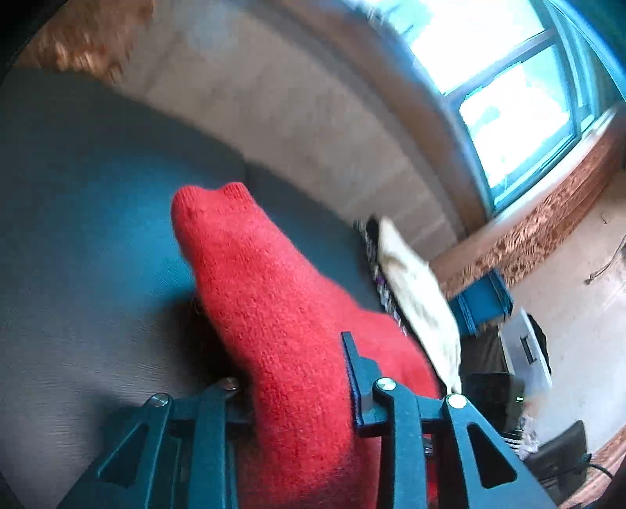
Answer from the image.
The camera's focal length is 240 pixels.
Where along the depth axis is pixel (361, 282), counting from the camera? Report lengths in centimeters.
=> 42.6cm
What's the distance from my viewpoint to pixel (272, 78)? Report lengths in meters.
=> 0.397m
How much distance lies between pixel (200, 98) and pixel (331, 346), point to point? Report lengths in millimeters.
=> 561mm
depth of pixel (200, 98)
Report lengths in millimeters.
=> 392mm
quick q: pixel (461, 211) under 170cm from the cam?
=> yes
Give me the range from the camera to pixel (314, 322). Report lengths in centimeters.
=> 9.1cm
